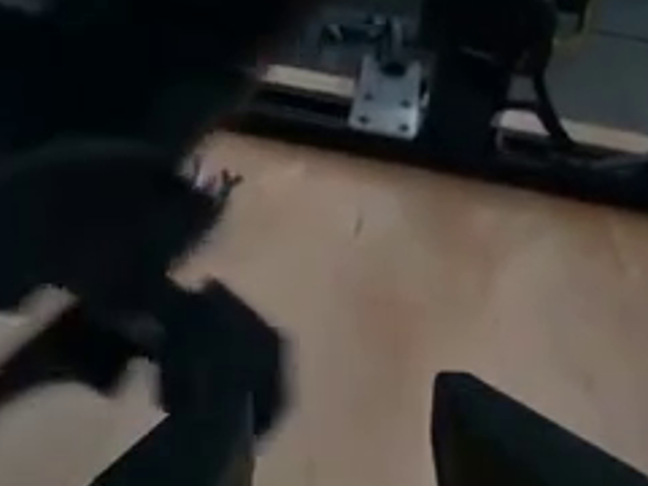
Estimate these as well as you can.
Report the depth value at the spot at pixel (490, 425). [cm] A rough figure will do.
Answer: 9 cm
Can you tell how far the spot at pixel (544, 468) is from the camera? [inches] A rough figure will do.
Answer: 3 in
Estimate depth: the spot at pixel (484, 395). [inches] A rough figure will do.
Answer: 4 in
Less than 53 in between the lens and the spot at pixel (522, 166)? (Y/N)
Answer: Y
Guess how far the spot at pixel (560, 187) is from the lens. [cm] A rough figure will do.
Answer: 65 cm
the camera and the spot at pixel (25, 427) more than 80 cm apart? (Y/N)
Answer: N
